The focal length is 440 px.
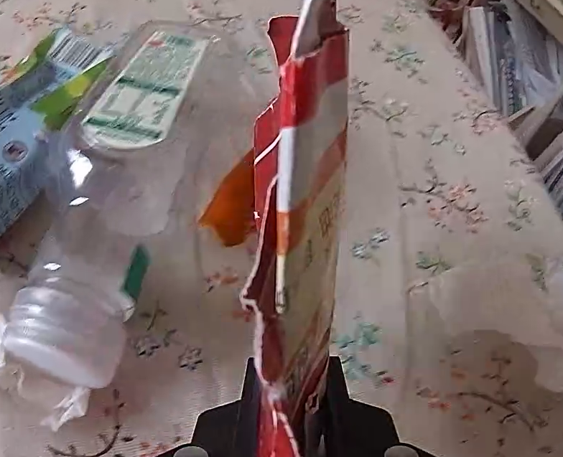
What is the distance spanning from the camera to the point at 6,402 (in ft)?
0.429

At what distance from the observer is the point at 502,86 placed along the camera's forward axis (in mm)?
834

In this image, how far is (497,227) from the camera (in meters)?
0.237

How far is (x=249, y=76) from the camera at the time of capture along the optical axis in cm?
26.3

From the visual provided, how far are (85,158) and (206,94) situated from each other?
0.390 feet

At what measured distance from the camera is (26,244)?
168 mm

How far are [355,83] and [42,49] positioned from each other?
0.636ft

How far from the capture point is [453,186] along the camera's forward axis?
0.813 ft

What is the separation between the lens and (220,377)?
6.24 inches

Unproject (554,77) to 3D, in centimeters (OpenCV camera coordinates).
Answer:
(56.0, -32.4, 75.6)

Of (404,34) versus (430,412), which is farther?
(404,34)

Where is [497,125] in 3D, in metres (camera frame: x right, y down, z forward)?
(0.160, -0.080, 0.298)

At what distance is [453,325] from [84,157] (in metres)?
0.172

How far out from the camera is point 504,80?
82.8 cm

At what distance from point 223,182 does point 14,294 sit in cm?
10.6

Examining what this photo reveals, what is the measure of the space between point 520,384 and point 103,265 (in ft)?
0.624

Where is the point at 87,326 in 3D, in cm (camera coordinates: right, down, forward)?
(-5.8, 2.9, 12.1)

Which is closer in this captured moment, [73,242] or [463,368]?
[73,242]

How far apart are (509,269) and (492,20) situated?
0.810m

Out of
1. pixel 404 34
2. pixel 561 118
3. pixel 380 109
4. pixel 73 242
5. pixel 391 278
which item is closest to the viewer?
pixel 73 242

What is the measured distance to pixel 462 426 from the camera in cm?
16.5

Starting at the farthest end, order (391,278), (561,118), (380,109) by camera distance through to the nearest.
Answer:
1. (561,118)
2. (380,109)
3. (391,278)

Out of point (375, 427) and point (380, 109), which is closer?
point (375, 427)
